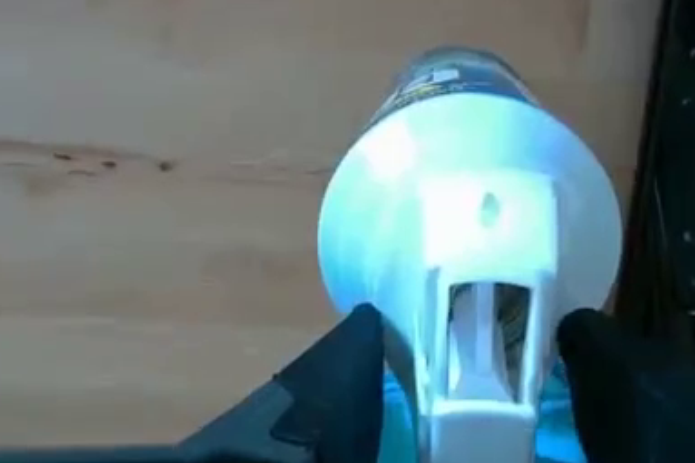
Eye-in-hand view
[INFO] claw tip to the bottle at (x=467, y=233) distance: 3.2 cm
